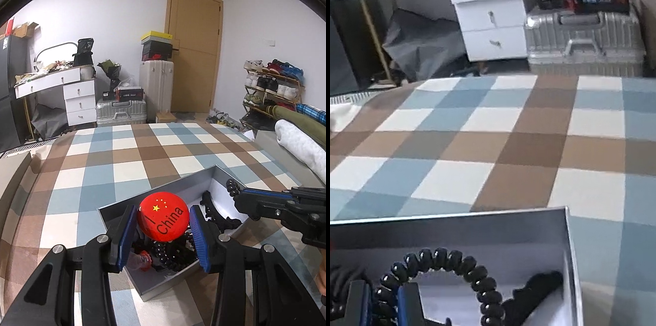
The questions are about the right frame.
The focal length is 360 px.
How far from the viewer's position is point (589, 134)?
0.385 meters

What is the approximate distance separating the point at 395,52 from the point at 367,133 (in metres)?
1.571

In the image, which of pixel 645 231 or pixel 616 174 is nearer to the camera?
pixel 645 231

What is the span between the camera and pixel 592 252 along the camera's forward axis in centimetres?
25.0

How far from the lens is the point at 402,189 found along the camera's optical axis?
34.8cm

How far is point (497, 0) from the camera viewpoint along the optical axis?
158.2 centimetres

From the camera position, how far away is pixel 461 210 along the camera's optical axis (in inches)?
12.15

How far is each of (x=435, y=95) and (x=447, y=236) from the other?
0.372 meters

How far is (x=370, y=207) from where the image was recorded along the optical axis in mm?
329

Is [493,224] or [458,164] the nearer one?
[493,224]

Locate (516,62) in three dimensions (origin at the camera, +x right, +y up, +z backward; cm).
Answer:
(13.3, 48.8, -174.3)

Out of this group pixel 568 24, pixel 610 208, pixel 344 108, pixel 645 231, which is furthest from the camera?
pixel 568 24

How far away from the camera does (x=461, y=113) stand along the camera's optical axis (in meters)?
0.477

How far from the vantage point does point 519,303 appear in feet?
0.679

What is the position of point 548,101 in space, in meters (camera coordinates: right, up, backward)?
(0.074, 0.080, -0.467)

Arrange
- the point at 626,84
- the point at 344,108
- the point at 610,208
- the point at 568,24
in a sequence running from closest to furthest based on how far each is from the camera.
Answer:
the point at 610,208 → the point at 626,84 → the point at 344,108 → the point at 568,24

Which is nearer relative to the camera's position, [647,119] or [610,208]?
[610,208]

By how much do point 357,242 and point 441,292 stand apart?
0.066 metres

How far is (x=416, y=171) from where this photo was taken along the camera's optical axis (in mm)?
371

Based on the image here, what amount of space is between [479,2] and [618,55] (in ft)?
2.275

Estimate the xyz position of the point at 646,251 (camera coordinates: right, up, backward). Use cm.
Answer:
(11.5, -5.9, -24.3)

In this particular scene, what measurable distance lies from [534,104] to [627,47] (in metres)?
1.042

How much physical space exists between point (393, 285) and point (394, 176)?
26.1 cm
